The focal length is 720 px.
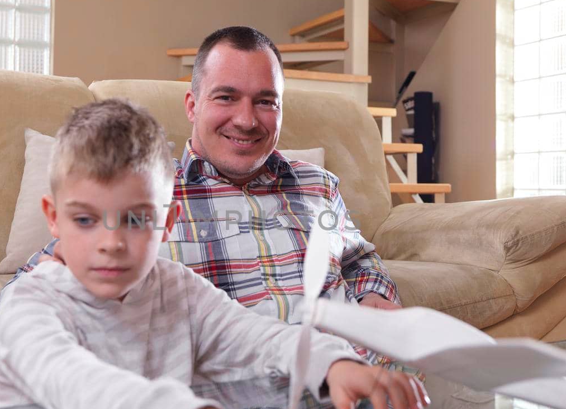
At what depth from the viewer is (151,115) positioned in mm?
692

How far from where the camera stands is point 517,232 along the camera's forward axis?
5.72 ft

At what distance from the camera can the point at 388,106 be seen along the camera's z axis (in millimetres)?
5621

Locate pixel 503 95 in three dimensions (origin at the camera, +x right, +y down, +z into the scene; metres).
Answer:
(1.32, -0.65, 4.46)

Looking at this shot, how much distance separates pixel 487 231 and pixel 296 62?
10.2 feet

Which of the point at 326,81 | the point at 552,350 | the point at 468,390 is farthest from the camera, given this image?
the point at 326,81

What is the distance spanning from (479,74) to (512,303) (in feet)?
10.2

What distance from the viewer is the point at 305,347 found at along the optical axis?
424mm

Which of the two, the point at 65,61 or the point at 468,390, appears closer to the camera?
the point at 468,390

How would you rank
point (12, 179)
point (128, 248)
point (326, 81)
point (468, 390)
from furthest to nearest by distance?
point (326, 81)
point (12, 179)
point (468, 390)
point (128, 248)

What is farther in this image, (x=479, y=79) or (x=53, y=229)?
(x=479, y=79)

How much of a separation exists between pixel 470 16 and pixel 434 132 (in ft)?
2.60

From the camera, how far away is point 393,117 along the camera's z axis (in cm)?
529

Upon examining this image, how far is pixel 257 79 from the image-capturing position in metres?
1.26

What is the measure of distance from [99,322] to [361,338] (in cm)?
30

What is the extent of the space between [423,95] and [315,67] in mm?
768

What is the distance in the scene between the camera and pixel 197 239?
123cm

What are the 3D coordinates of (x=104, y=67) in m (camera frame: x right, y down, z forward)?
(-1.14, -0.87, 4.51)

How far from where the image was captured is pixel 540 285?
5.85 feet

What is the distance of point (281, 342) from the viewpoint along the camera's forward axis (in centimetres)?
69

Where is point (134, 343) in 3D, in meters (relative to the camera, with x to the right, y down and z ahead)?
(-0.14, 0.13, 0.67)

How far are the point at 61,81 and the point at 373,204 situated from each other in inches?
36.5

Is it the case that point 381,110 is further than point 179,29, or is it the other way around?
point 179,29
